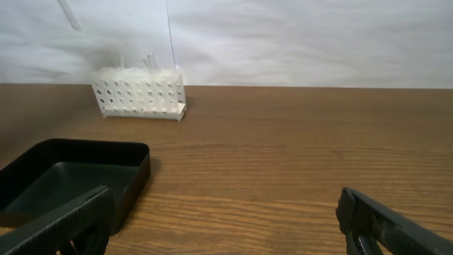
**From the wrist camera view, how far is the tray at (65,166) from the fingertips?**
37.2 cm

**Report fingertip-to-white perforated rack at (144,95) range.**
41.0 cm

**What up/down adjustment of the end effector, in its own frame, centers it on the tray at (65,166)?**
15.3 cm down

